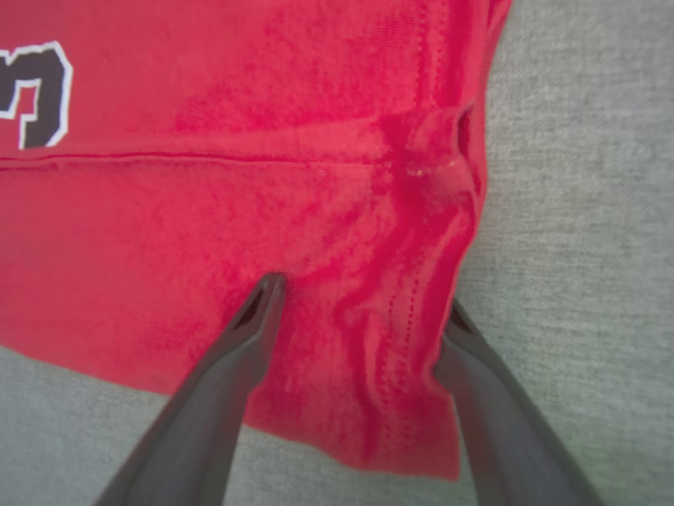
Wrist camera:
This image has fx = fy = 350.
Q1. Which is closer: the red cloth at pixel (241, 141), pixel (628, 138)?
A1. pixel (628, 138)

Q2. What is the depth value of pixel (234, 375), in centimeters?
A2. 7.4 cm

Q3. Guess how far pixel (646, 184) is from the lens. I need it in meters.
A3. 0.078 m

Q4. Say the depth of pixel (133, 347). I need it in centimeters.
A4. 12.5 cm

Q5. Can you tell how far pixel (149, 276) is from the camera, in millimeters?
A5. 120 mm

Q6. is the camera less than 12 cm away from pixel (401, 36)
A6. yes

